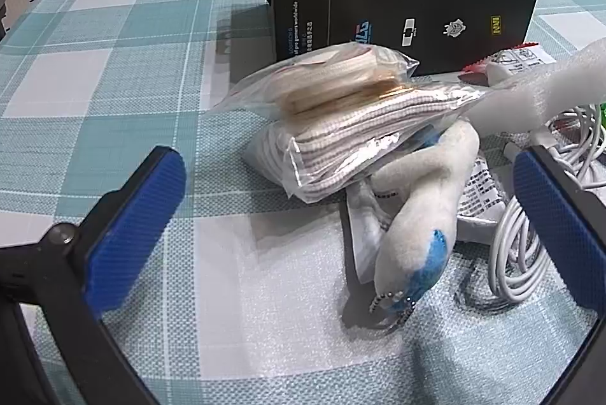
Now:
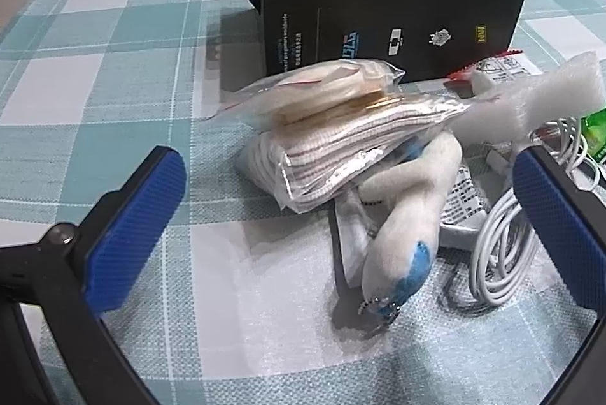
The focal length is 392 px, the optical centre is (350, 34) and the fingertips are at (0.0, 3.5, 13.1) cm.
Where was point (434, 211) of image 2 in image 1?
[450, 200]
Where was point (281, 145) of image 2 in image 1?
[289, 132]
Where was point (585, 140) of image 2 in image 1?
[605, 131]
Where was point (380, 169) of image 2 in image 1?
[394, 157]
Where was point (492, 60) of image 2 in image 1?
[507, 52]
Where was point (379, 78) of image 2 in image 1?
[392, 65]
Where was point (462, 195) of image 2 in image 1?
[479, 187]
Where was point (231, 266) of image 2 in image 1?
[235, 261]
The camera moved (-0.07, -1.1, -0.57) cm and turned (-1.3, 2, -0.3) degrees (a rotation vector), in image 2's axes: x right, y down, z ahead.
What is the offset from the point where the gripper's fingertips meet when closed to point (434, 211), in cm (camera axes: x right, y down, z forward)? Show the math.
Same point in image 1: (450, 200)
Lens distortion: too large to triangulate
Depth ~ 13.7 cm
Right of the camera ~ 3.2 cm
Down from the camera ~ 6.8 cm
Offset = (right, down, depth) - fingertips = (3.2, 6.8, 13.7) - (0.0, 3.5, 13.1) = (3.2, 3.3, 0.6) cm
If I closed now, would that point be between the fingertips? no
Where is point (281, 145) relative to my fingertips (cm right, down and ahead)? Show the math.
Same point in image 1: (289, 132)
Lens distortion: too large to triangulate
Depth ~ 15.6 cm
Right of the camera ~ -2.9 cm
Down from the camera ~ 4.6 cm
Offset = (right, down, depth) - fingertips = (-2.9, 4.6, 15.6) - (0.0, 3.5, 13.1) = (-2.9, 1.1, 2.5) cm
If I closed now, would that point be between the fingertips? no
